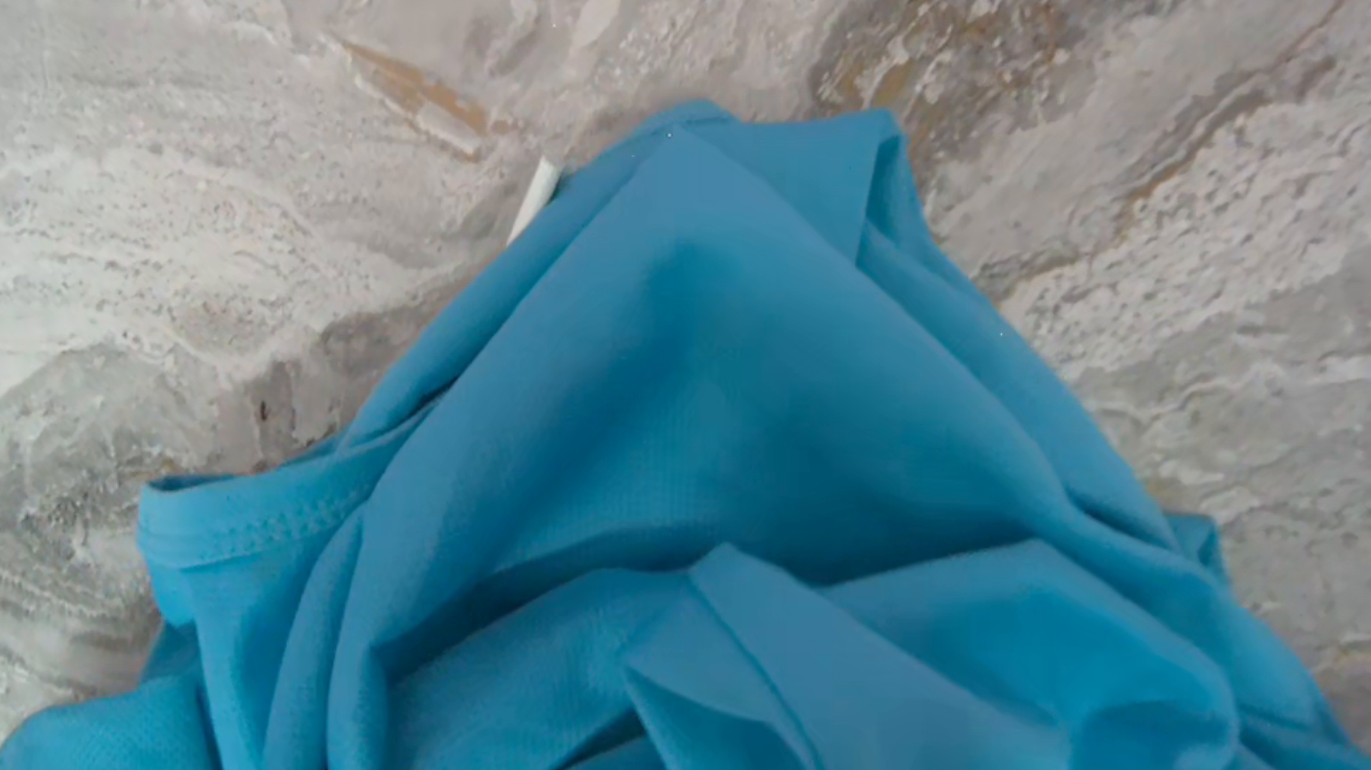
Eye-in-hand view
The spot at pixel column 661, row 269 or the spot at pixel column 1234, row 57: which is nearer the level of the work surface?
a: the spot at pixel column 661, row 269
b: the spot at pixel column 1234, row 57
b
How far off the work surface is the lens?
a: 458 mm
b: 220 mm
b
